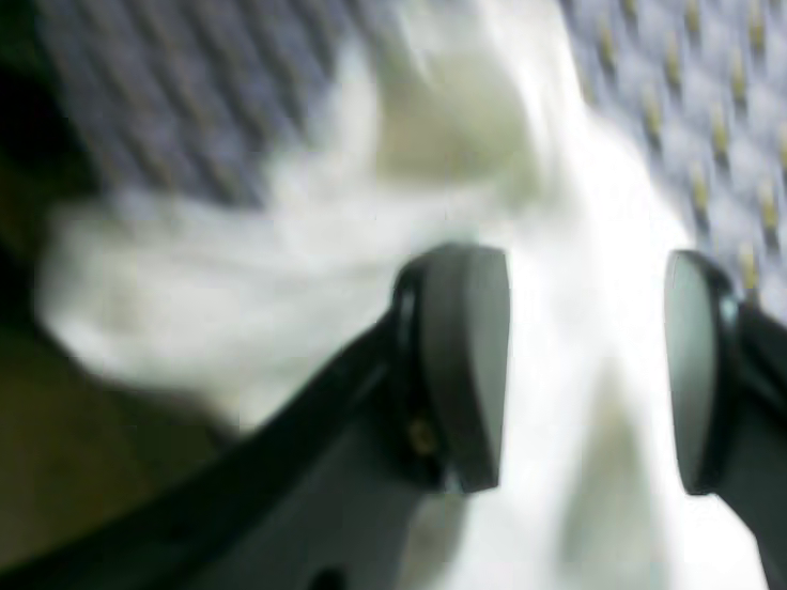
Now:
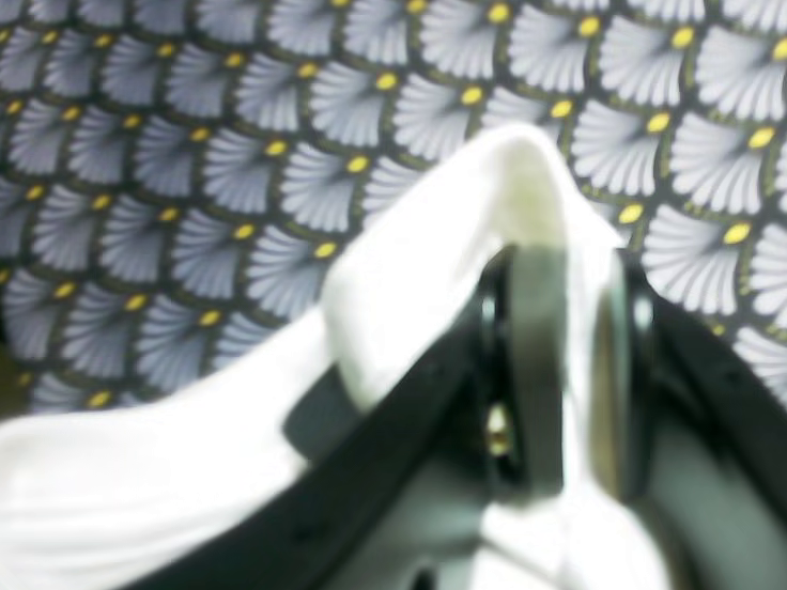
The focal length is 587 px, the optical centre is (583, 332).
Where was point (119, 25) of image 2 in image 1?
out of view
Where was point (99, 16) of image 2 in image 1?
out of view
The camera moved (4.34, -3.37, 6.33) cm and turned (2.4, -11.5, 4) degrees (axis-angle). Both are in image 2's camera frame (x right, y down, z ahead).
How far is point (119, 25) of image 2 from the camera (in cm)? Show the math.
In image 1: out of view, so can't triangulate
Depth ≈ 19.5 cm
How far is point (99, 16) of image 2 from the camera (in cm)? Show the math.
In image 1: out of view, so can't triangulate
Depth ≈ 19.7 cm
